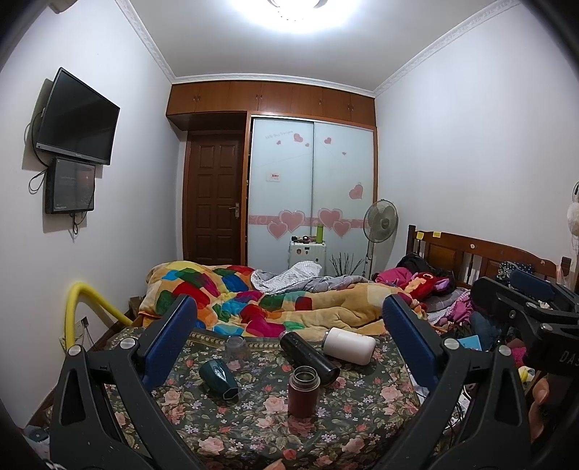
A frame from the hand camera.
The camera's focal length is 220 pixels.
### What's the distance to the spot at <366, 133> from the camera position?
2.37 meters

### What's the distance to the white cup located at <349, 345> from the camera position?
0.50 meters

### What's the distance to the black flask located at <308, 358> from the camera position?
0.47 meters

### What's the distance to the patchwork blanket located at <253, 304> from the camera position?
0.96 meters

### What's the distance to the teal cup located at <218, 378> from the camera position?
0.38 meters

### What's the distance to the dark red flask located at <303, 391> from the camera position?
0.32 meters

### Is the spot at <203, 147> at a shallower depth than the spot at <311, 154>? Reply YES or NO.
NO

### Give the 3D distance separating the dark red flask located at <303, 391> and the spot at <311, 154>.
2.33 meters

